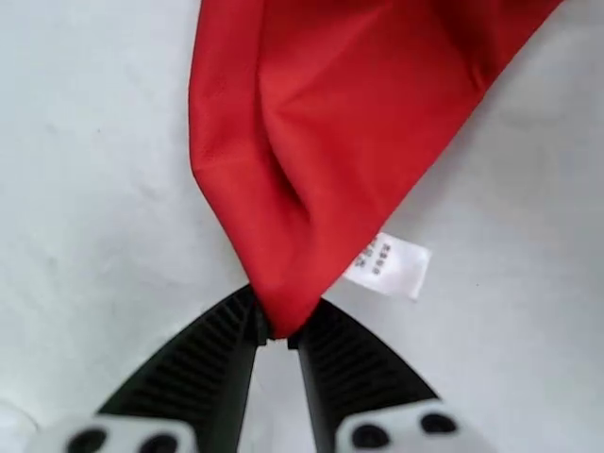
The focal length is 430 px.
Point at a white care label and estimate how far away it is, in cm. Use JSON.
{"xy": [389, 266], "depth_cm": 14.6}
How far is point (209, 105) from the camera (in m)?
0.149
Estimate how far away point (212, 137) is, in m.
0.147
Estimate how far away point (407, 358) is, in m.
0.154
